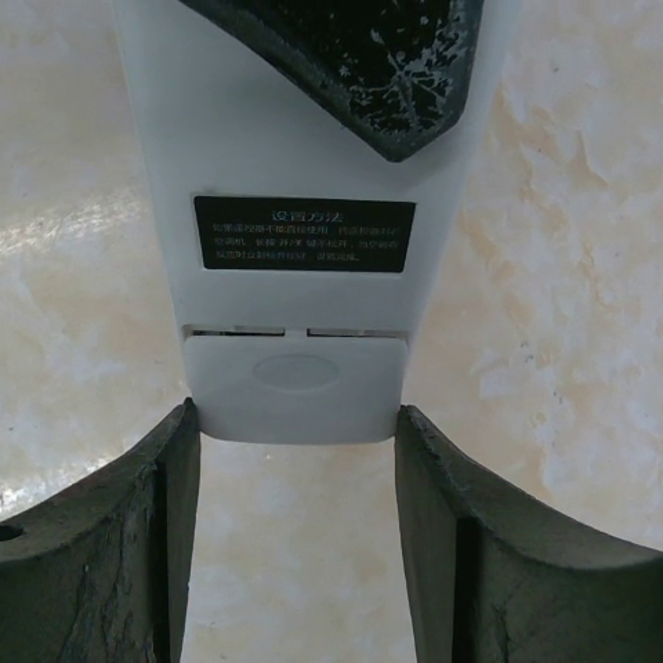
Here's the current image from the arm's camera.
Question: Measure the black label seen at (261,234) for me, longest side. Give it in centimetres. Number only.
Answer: 3.5

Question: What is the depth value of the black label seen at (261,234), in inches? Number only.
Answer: 3.9

